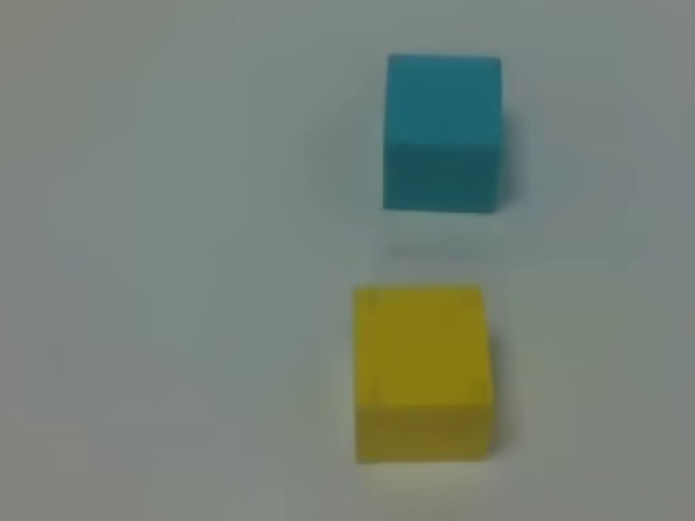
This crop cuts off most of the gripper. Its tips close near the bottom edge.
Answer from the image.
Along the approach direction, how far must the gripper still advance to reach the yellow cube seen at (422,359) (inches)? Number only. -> 8.4
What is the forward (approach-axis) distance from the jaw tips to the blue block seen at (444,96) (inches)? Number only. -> 11.8
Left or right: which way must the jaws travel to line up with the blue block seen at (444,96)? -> right
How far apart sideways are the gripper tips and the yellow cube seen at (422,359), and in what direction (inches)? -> 0.8 to the right
